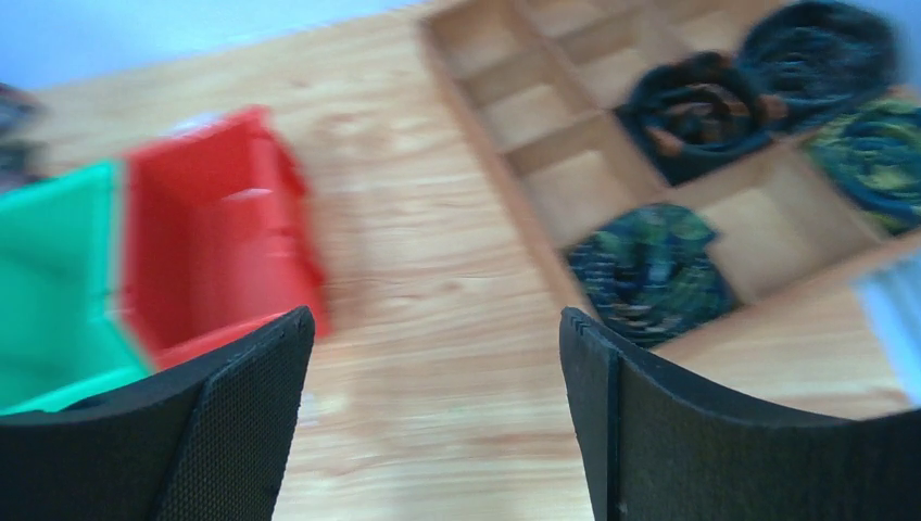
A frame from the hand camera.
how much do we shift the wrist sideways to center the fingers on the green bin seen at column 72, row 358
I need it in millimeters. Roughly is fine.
Left by 305 millimetres.

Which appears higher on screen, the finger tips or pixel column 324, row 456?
The finger tips.

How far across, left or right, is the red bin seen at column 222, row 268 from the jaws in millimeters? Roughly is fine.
Left by 192 millimetres.

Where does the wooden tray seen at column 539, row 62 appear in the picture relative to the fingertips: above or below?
Above.

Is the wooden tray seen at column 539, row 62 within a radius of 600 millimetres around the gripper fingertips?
Yep.

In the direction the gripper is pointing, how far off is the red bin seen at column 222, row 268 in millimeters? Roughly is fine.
164 millimetres.

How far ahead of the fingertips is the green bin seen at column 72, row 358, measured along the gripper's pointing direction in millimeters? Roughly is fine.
97 millimetres.

